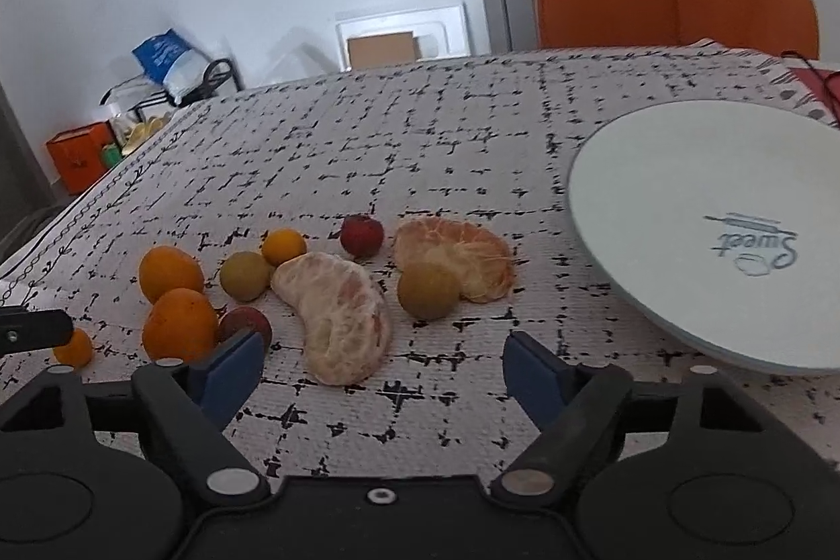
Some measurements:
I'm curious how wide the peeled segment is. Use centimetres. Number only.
4.1
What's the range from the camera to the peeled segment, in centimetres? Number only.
22.6
